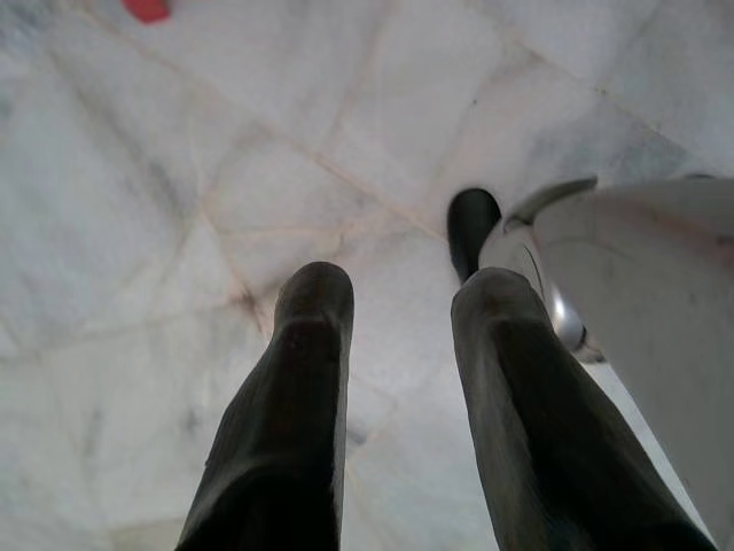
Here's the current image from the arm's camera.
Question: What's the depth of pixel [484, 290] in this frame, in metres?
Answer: about 0.089m

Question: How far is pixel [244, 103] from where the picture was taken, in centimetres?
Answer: about 60.6cm

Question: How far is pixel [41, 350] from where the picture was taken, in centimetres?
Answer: about 71.2cm

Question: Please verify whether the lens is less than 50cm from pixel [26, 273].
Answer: no

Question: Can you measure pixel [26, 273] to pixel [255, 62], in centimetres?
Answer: about 46.5cm

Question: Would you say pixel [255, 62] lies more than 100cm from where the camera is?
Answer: no

